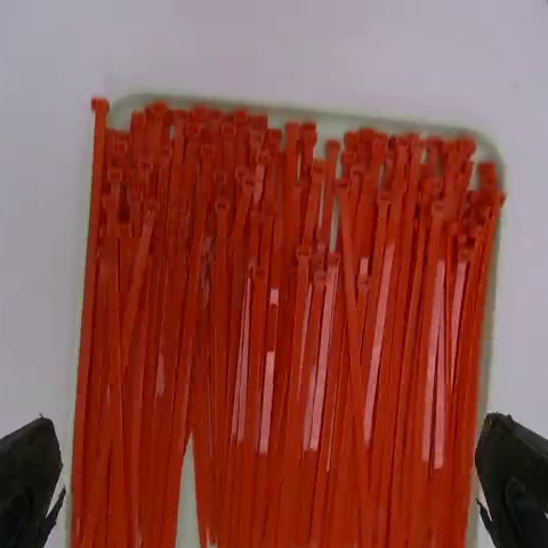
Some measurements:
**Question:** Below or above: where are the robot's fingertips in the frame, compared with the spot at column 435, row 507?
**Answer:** above

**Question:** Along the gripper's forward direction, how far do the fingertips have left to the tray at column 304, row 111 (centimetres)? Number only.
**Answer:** 23.1

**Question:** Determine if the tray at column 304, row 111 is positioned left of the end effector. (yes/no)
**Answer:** no

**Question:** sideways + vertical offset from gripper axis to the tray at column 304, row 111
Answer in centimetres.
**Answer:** right 2.3, then up 4.3

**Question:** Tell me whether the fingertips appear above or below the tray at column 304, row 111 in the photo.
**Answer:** below

